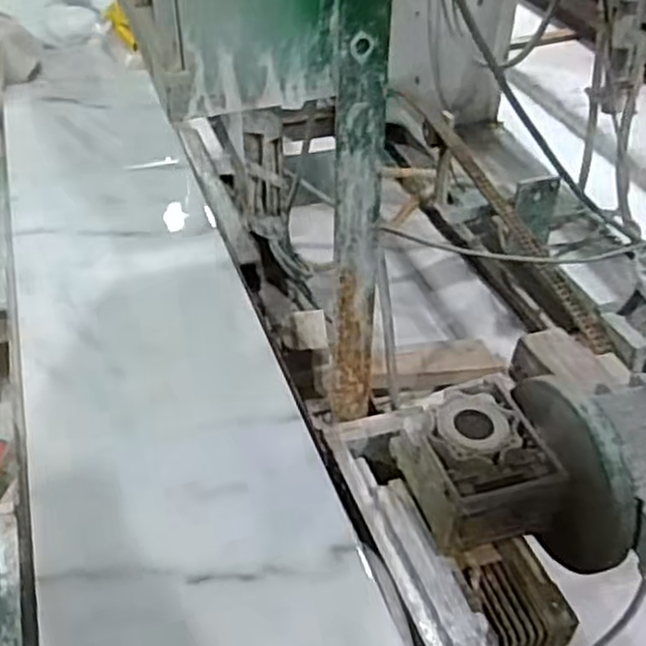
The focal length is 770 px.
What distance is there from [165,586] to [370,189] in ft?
1.413

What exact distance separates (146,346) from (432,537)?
1.346ft

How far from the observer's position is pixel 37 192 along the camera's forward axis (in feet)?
4.026

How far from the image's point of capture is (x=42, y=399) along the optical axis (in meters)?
0.882

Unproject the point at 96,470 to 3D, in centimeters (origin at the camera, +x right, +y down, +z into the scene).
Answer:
(-24.1, 15.5, 81.4)

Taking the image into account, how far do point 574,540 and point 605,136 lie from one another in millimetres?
1954

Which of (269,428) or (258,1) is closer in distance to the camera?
(258,1)

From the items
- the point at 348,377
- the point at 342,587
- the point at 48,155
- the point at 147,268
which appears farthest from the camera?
the point at 48,155

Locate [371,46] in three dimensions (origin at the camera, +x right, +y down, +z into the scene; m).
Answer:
(0.043, -0.247, 0.684)

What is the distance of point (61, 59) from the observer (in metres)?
1.653

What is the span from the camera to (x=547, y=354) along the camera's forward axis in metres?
1.270

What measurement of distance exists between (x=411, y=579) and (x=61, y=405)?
1.404 ft

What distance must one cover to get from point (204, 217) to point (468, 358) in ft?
1.519

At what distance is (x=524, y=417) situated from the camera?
2.693 ft

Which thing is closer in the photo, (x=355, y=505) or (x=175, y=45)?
(x=175, y=45)

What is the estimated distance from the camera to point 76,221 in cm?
116.6

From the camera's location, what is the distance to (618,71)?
2.247 metres

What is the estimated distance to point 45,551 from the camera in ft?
2.433

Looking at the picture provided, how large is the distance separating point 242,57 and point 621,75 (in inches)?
75.43

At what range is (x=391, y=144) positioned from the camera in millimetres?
2751

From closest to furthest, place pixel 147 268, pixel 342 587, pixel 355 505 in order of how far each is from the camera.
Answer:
pixel 342 587 → pixel 355 505 → pixel 147 268

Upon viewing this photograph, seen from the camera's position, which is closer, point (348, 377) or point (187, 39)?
point (187, 39)

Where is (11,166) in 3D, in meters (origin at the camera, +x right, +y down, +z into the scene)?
(-0.539, -0.270, 1.296)
